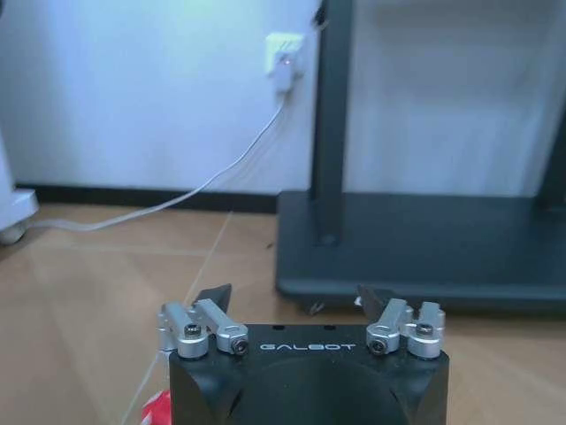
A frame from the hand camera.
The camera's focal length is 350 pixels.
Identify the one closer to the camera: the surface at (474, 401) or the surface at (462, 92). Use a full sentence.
In this photo, of the surface at (474, 401) and the surface at (462, 92), the one closer to the camera is the surface at (474, 401).
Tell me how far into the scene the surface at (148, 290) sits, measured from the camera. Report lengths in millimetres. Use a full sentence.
The surface at (148, 290) has a depth from the camera of 589 millimetres.
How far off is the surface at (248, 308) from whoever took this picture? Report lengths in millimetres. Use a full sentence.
The image puts the surface at (248, 308) at a depth of 551 millimetres.
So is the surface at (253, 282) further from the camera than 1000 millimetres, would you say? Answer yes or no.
No.
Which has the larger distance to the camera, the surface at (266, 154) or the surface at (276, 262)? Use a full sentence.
Depth comparison of the surface at (266, 154) and the surface at (276, 262): the farther is the surface at (266, 154).
